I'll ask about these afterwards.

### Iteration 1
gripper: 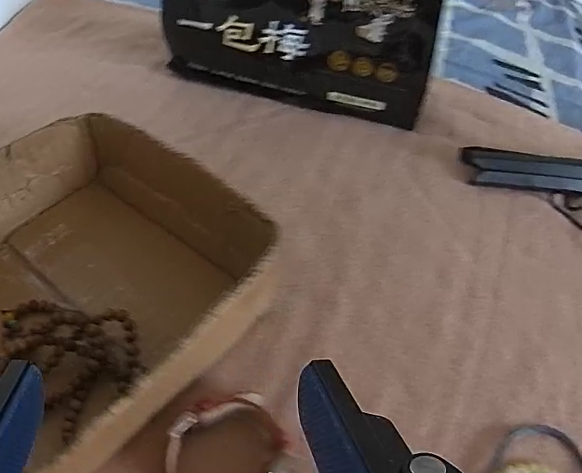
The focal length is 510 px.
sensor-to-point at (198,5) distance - 0.39 m

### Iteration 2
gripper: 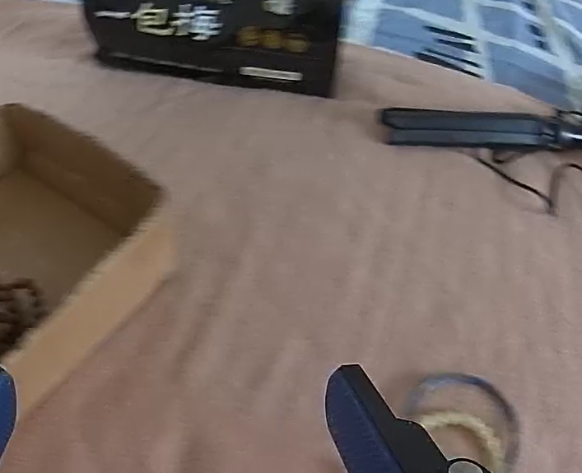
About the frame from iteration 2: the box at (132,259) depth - 0.24 m
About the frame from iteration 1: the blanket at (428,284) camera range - 0.31 m
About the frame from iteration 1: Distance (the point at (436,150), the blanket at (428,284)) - 0.14 m
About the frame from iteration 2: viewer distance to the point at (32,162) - 0.33 m
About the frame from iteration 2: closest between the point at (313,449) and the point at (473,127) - the point at (313,449)
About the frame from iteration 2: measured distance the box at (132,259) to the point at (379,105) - 0.28 m
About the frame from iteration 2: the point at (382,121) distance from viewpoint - 0.41 m
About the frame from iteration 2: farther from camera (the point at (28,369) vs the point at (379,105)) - the point at (379,105)
